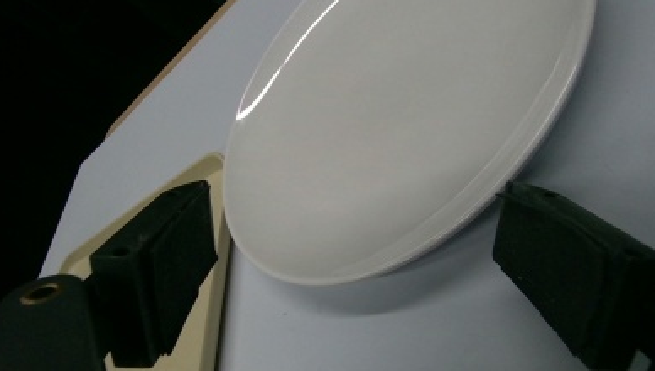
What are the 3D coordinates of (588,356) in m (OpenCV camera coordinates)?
(0.045, 0.030, 0.064)

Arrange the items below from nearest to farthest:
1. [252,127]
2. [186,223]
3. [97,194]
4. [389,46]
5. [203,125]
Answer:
1. [186,223]
2. [389,46]
3. [252,127]
4. [203,125]
5. [97,194]

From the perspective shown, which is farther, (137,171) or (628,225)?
(137,171)

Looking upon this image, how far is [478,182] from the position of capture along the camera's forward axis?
0.371 ft

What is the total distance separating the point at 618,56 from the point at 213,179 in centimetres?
23.9

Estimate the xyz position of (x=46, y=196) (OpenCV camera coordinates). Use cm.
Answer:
(-89.1, 3.4, 114.0)

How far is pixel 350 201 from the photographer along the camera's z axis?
0.537 feet

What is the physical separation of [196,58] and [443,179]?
395 millimetres

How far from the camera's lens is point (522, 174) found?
0.13 metres

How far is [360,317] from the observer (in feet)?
0.47

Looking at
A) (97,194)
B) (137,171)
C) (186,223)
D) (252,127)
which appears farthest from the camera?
(97,194)

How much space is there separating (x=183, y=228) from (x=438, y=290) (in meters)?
0.09

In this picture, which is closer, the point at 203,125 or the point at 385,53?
the point at 385,53

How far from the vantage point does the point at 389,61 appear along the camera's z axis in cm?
18.7

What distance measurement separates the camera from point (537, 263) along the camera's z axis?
76mm

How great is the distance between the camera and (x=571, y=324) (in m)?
0.07

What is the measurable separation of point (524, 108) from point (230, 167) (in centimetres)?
16.5

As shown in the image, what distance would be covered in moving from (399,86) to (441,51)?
2.4 cm

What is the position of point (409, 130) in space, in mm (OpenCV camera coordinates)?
(35, -24, 158)

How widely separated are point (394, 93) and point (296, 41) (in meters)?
0.10

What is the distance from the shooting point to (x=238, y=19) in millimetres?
389

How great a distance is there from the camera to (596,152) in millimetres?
115
